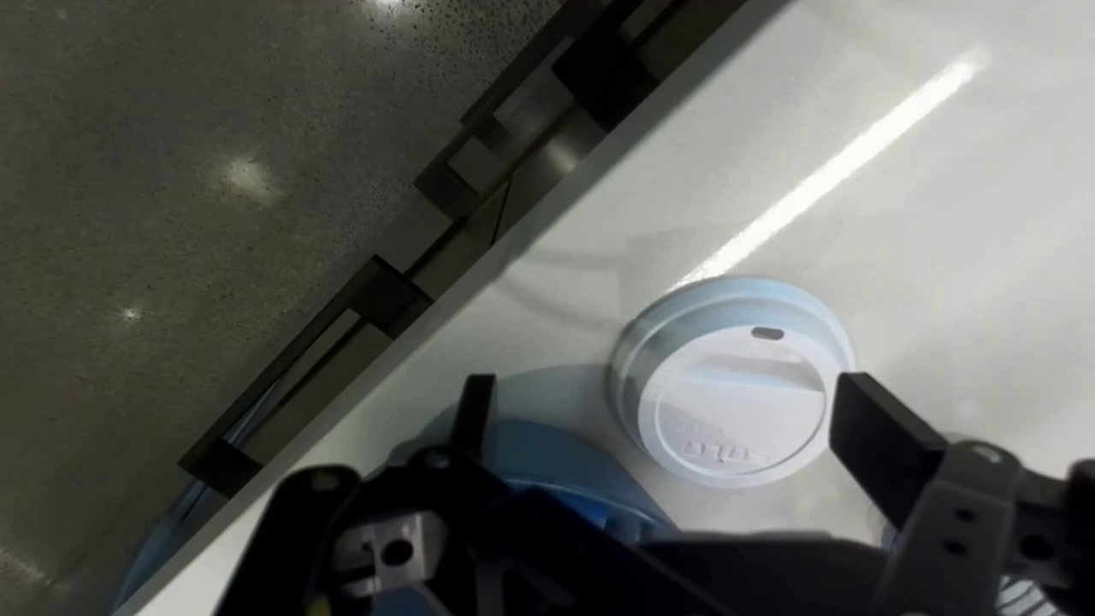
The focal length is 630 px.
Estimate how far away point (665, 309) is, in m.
0.232
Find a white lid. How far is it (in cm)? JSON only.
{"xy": [736, 393], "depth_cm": 22.9}
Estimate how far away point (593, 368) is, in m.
0.247
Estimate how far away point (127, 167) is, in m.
1.114
